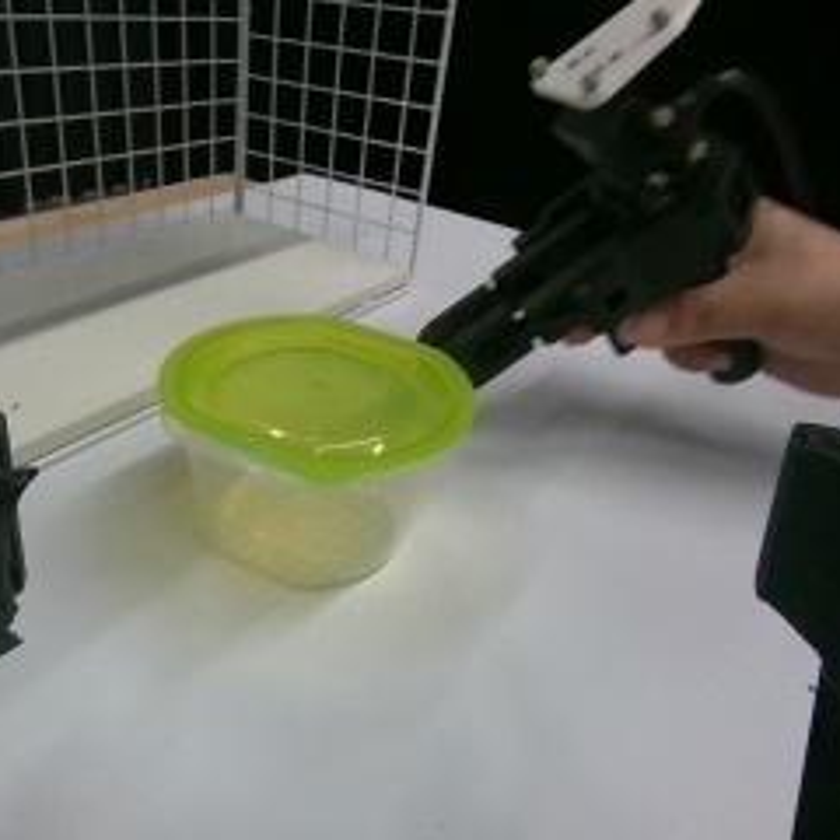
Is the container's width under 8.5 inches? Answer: yep
